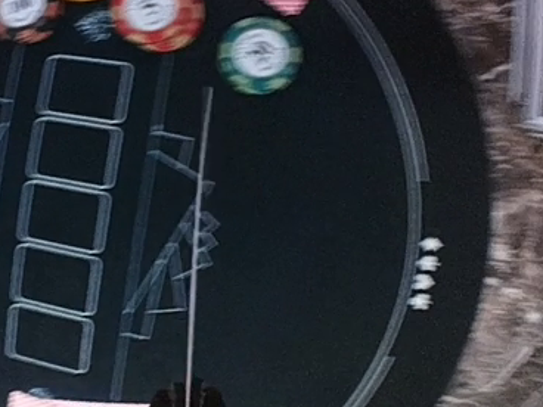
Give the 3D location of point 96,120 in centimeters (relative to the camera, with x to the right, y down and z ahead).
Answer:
(-9.3, -4.4, 25.5)

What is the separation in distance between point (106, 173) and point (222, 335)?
0.351 ft

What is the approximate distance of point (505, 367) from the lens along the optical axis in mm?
288

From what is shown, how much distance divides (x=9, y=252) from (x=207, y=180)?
0.118 meters

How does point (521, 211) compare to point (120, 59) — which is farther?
point (521, 211)

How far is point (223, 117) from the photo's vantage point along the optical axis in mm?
262

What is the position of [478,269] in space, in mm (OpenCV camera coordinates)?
(122, 40, 280)

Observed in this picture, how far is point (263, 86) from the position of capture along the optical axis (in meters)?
0.256

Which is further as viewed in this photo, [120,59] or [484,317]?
[484,317]

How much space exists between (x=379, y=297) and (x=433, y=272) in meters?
0.034

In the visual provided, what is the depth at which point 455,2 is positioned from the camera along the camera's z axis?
27.4 cm

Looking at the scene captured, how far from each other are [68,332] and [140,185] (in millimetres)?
93

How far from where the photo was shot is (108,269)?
259 mm

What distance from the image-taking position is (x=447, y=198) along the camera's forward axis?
27.6 centimetres

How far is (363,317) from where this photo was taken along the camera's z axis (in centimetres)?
27.4

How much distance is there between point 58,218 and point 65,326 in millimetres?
61

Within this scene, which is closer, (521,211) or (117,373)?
(117,373)

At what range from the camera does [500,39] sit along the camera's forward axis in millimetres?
278

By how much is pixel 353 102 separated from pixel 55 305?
0.647 feet

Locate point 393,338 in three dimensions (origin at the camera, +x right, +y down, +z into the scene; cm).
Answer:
(7.0, 7.6, 27.7)

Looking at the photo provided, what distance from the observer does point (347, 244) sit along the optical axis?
0.271 m
